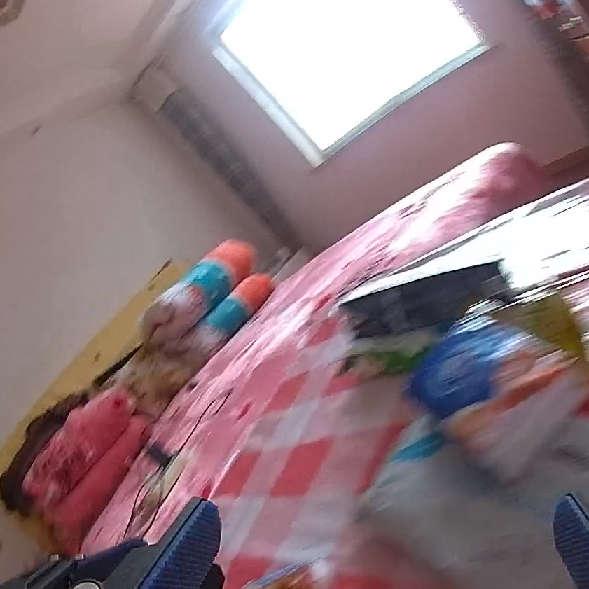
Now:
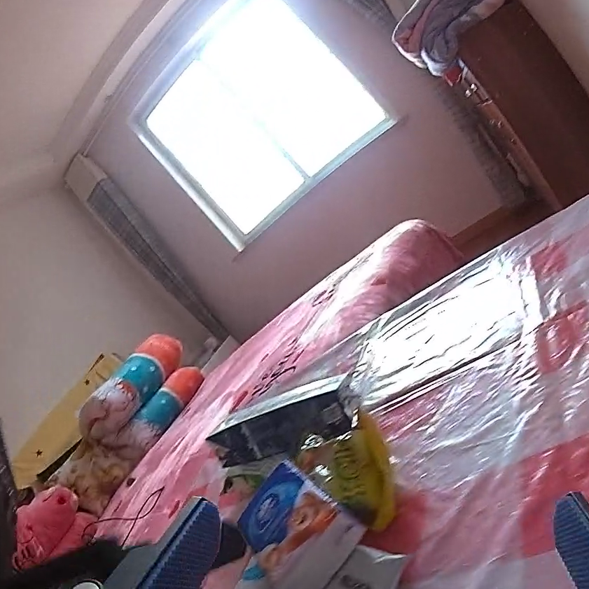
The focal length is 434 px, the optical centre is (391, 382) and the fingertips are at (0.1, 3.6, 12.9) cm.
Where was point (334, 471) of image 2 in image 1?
[532, 331]
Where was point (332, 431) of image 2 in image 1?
[502, 300]
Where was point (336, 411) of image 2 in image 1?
[499, 283]
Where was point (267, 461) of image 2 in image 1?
[408, 336]
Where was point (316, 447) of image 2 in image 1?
[495, 311]
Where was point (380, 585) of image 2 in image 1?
out of view
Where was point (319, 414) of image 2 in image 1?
[478, 286]
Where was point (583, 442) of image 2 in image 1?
out of view
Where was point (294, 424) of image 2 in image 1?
[450, 295]
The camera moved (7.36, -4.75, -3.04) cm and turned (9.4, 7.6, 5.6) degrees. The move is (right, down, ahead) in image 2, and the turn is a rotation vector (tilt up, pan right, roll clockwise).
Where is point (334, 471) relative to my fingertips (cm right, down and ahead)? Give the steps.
In image 1: (532, 331)
Lens distortion: small
With the camera's turn undone = (532, 331) rotated by (-9.4, -7.6, -5.6) degrees = (468, 393)
Disparity in x = 468 − 334 = 134 px
Pixels from centre = 468 − 391 = 77 px
Depth = (focal length × move right − pixels from centre × move ahead) ÷ disparity = (434 × 7.36 − 77 × (-3.04)) ÷ 134 = (3194.24 − (-234.08)) ÷ 134 = 3428.32 ÷ 134 = 25.6 cm
Right of the camera ≈ -3.4 cm
Down from the camera ≈ 5.4 cm
Offset = (right, down, depth) − fingertips = (-3.4, 5.4, 25.6) − (0.1, 3.6, 12.9) = (-3.5, 1.8, 12.7) cm
Is that point where the fingertips would close? no
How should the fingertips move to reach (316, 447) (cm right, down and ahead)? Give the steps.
In image 1: (495, 311)
Lens distortion: small
With the camera's turn undone = (495, 311) rotated by (-9.4, -7.6, -5.6) degrees = (431, 377)
Disparity in x = 431 − 316 = 115 px
Pixels from centre = 431 − 391 = 40 px
Depth = (focal length × move right − pixels from centre × move ahead) ÷ disparity = (434 × 7.36 − 40 × (-3.04)) ÷ 115 = (3194.24 − (-121.6)) ÷ 115 = 3315.84 ÷ 115 = 28.8 cm
Right of the camera = (x − centre x) × depth ÷ focal length = (316 − 391) × 28.8 ÷ 434 = -5.0 cm
Down from the camera = (y − centre y) × depth ÷ focal length = (447 − 382) × 28.8 ÷ 434 = 4.3 cm
Offset = (right, down, depth) − fingertips = (-5.0, 4.3, 28.8) − (0.1, 3.6, 12.9) = (-5.1, 0.7, 15.9) cm
Is that point where the fingertips would close? no
